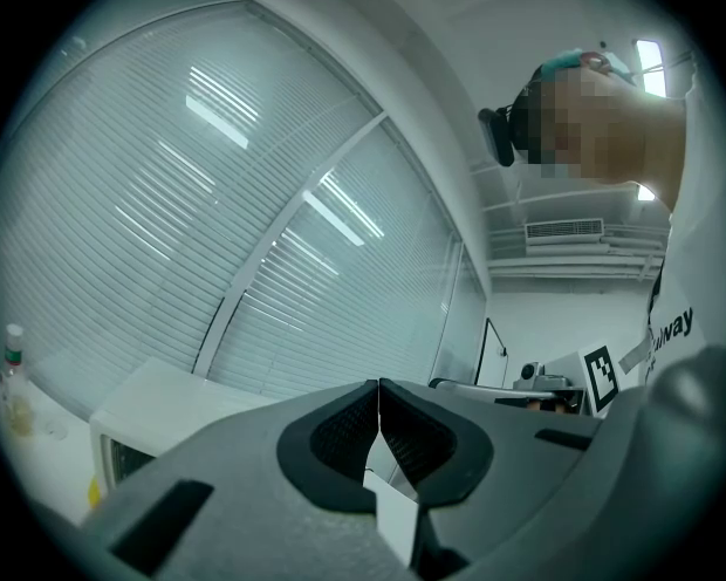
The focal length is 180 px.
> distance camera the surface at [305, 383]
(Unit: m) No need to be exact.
0.50 m.
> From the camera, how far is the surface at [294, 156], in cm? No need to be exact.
It's roughly 46 cm from the lens.
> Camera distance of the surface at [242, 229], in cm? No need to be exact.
It's roughly 39 cm from the lens.
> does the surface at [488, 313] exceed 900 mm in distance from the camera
yes
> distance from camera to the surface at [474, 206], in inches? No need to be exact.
About 67 in.
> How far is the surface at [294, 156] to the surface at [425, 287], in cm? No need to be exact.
Close to 86 cm.
